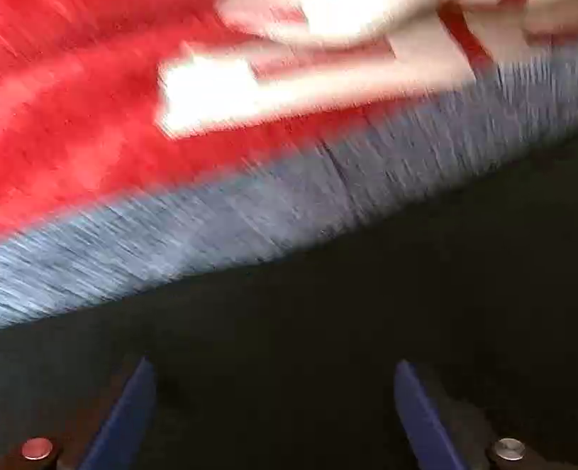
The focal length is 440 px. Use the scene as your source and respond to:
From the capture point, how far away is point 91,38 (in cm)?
17.3

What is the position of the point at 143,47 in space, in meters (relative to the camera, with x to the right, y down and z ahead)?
(-0.067, -0.088, 0.183)

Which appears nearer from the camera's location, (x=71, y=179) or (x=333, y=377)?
(x=333, y=377)

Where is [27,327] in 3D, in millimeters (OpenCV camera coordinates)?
(-90, 32, 130)

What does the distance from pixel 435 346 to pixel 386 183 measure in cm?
5.8

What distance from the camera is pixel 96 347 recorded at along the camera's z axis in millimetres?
127

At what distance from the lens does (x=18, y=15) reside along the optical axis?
5.67 inches

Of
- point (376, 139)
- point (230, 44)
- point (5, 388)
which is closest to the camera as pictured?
point (5, 388)

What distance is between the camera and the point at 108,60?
17.8 cm

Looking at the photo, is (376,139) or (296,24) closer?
(376,139)

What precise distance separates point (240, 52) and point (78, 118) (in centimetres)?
8.5

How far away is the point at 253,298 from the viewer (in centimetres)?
13.5

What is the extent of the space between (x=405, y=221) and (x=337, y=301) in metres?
0.037

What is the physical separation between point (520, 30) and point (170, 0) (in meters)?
0.220

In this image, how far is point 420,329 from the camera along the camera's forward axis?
0.421ft

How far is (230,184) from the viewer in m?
0.148

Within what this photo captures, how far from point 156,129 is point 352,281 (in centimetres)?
11.3

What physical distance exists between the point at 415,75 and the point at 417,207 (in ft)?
0.317

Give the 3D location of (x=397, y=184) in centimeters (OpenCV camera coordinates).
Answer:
(3.8, -1.8, 15.0)

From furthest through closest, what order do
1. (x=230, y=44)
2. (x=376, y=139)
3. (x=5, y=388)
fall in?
(x=230, y=44)
(x=376, y=139)
(x=5, y=388)

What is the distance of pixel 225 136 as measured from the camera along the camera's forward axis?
0.187 metres

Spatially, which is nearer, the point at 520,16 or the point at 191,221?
the point at 191,221

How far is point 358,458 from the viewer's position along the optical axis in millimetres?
110
